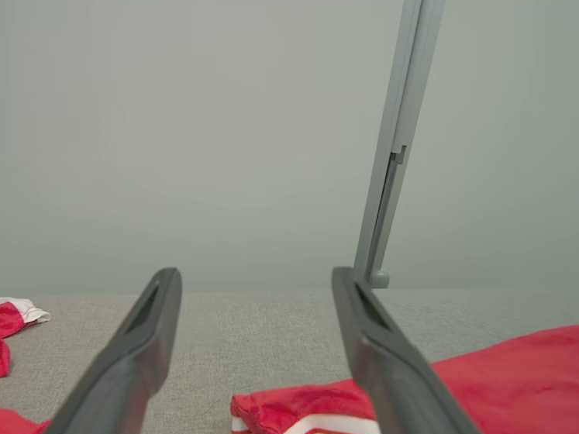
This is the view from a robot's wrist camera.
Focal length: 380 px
The distance between the lens and the surface at 40,318 is 37.2 cm.
The distance between the lens and the surface at 353,214 is 74.1 cm.
The distance between the lens and the surface at 50,40 is 52.0 cm.
The distance between the lens and the surface at 321,387 is 24.4 cm.
